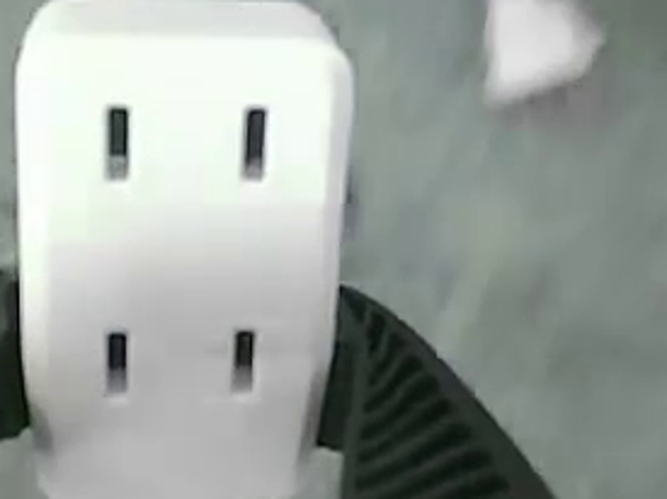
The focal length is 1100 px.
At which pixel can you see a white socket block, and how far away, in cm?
(183, 248), 11.0 cm

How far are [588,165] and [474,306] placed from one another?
4.3 cm

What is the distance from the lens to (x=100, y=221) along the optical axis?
107 mm

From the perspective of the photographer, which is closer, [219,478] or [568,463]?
[219,478]

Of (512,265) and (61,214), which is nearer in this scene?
(61,214)

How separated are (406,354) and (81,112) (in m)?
0.04

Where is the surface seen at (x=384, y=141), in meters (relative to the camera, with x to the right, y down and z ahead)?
(0.012, -0.026, 0.269)

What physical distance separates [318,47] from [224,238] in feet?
0.07

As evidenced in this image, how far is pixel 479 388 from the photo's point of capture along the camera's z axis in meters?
0.28

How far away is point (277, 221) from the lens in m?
0.11

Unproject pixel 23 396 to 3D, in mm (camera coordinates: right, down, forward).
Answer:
(-33, 16, 117)

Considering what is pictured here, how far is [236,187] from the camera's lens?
0.351 ft

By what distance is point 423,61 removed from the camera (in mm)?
266

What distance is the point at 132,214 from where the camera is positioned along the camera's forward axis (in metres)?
0.11

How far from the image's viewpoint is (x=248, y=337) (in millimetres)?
118

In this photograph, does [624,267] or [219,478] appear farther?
[624,267]

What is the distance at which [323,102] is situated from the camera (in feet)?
0.34
